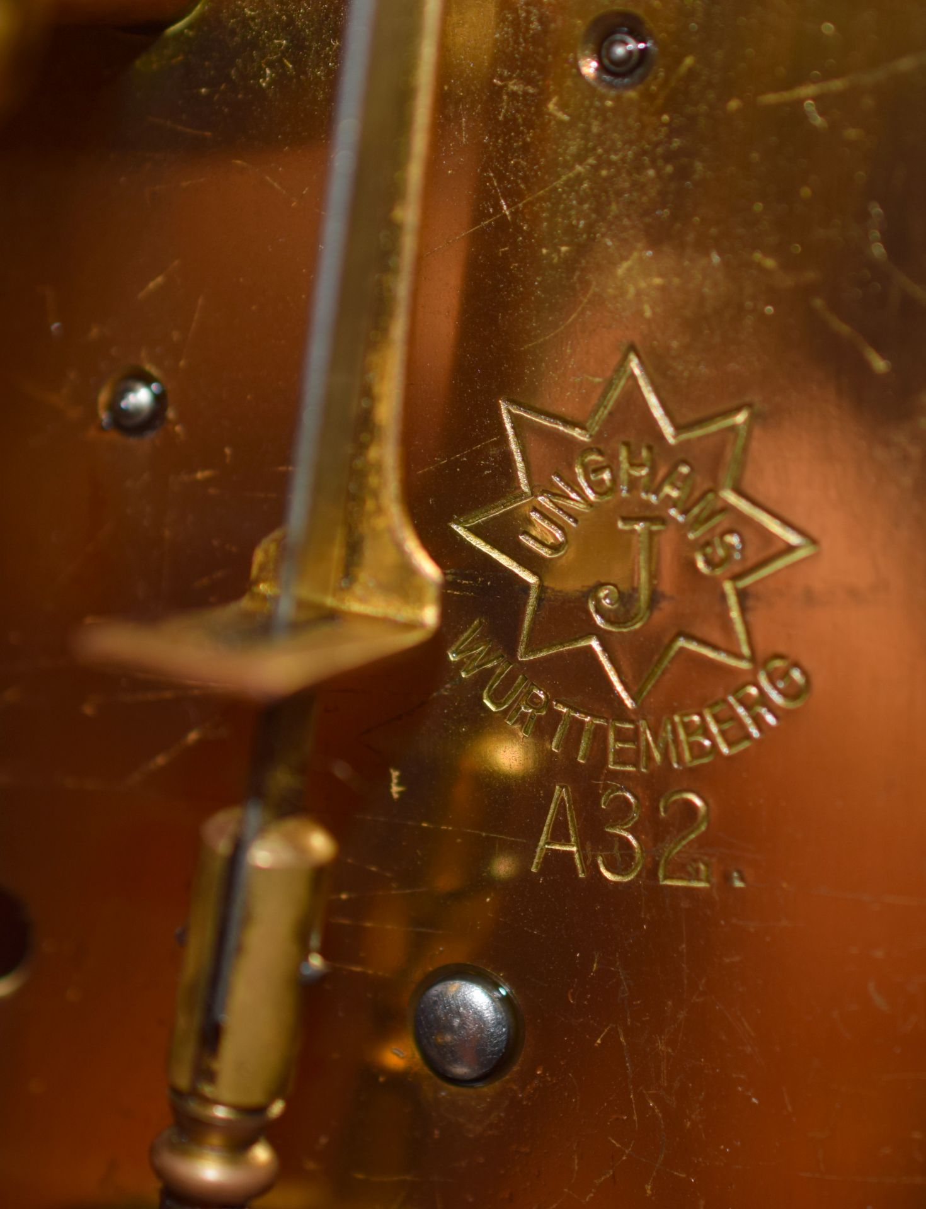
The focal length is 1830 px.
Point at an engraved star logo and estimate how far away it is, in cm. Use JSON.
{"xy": [634, 533], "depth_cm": 6.6}
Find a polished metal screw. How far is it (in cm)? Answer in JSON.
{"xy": [465, 1024], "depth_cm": 6.7}
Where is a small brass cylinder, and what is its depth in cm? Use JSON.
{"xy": [254, 961], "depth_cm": 6.0}
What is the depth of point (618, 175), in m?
0.065
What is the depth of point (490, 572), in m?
0.067
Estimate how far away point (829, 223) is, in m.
0.063
